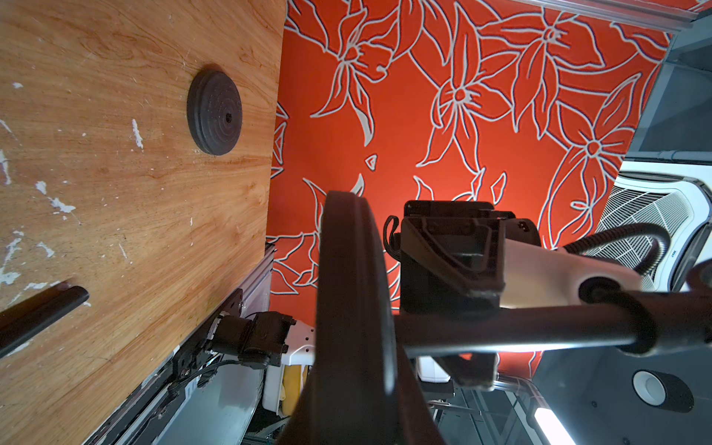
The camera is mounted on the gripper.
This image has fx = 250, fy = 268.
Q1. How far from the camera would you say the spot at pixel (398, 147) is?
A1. ~69.7 cm

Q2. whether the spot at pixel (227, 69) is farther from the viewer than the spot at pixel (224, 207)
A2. No

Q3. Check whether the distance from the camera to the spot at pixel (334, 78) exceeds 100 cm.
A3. No

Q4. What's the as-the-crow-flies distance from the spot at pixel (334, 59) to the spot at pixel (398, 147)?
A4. ~27.3 cm

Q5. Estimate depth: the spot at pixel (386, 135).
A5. ~69.1 cm

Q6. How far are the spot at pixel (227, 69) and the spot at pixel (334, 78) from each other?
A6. ~33.7 cm

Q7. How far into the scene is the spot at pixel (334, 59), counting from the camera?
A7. ~65.5 cm

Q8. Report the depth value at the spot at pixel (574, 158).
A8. ~68.5 cm

